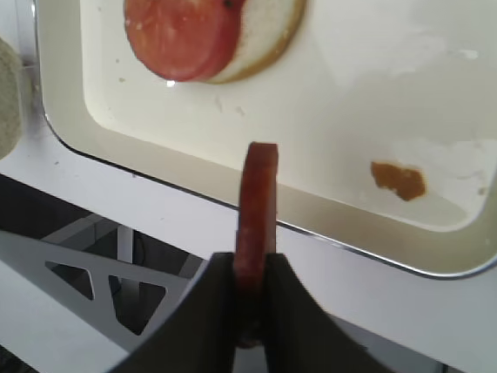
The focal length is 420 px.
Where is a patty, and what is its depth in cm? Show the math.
Position in the image: (257, 210)
Endpoints: (246, 347), (264, 143)
Span in pixels = √((264 − 246)² + (347 − 143)²) = 205 px
True span ≈ 5.2 cm
Depth = focal length × true span / span in pixels = 420 × 5.2 / 205 = 10.7 cm
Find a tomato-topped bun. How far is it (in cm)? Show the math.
Position in the image: (271, 18)
Endpoints: (125, 28), (297, 28)
Span in pixels = 297 − 125 = 172 px
True span ≈ 8.5 cm
Depth = focal length × true span / span in pixels = 420 × 8.5 / 172 = 20.8 cm
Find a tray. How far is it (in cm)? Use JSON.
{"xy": [457, 266], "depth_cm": 18.2}
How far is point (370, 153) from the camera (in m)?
0.202
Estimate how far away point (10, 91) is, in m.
0.271
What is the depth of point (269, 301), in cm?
9.9
